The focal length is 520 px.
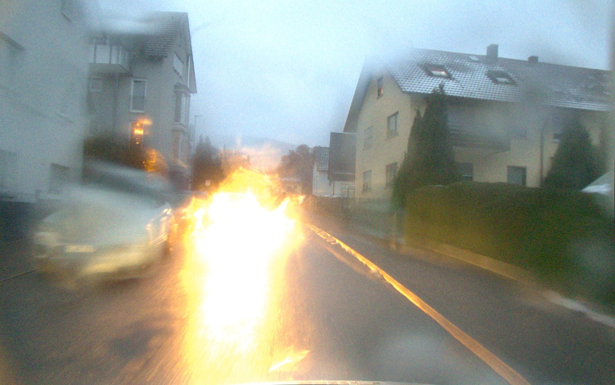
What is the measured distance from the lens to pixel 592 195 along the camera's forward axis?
8678 mm

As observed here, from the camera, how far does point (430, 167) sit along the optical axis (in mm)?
21548

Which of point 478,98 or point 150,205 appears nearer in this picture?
point 150,205

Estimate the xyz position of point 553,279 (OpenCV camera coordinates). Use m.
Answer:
(3.70, 1.32, 7.95)

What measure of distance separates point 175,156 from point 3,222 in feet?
89.3

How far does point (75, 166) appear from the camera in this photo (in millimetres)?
17001

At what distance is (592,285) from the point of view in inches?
267

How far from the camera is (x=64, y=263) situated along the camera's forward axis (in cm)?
885

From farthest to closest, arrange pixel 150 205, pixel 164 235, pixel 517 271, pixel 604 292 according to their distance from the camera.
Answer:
1. pixel 164 235
2. pixel 150 205
3. pixel 517 271
4. pixel 604 292

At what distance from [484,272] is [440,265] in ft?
3.36

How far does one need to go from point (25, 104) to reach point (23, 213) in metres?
2.92

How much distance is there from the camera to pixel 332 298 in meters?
7.77

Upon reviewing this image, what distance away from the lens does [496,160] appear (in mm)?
28129

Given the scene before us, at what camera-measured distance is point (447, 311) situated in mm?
6603

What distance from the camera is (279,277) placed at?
9.44 m

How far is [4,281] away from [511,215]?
354 inches

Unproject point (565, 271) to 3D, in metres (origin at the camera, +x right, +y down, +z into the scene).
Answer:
(3.70, 1.14, 7.56)

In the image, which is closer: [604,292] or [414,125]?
[604,292]

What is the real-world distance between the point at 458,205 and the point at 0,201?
11074 mm

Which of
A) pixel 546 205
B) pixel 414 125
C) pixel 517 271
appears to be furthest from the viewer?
pixel 414 125

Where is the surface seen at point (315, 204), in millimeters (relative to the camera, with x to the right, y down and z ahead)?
(234, 1359, 49134)

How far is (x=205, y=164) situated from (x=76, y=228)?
220 ft

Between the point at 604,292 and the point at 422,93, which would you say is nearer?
the point at 604,292
